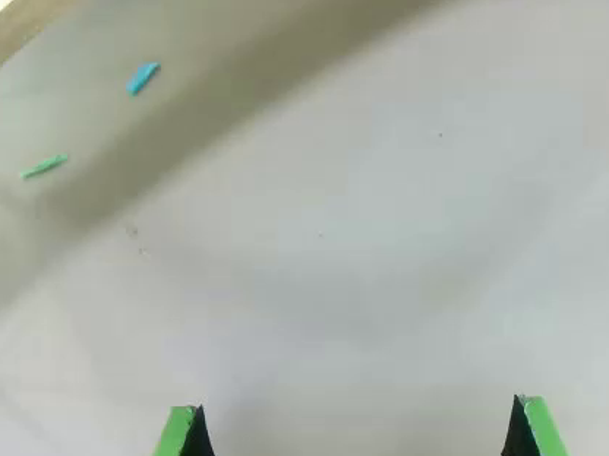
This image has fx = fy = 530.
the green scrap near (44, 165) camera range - 28 cm
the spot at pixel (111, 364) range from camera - 25 cm
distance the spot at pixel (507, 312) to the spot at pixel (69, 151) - 25 cm
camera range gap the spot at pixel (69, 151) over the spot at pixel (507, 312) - 6 cm
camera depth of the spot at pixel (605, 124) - 22 cm
